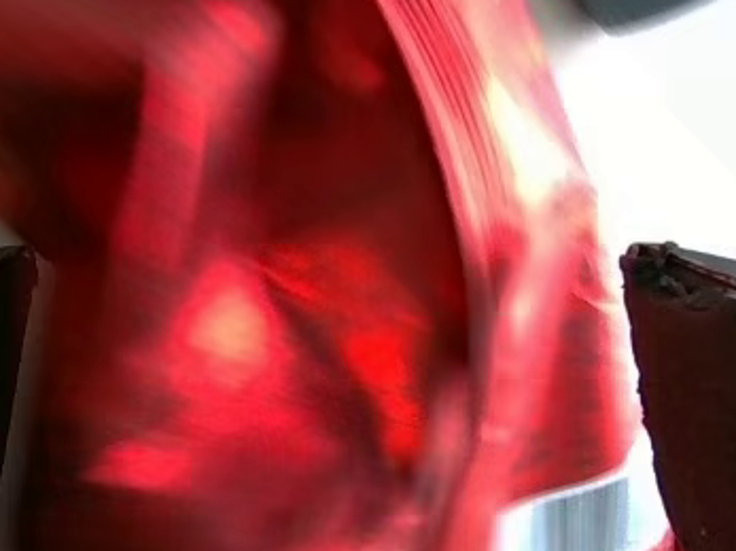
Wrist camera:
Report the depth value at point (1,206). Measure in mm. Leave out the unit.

92

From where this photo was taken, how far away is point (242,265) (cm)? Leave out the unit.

8.3

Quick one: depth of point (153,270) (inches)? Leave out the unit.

3.2

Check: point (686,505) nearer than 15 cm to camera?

yes

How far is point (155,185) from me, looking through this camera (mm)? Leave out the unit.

80

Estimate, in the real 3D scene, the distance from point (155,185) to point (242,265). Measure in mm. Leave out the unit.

12

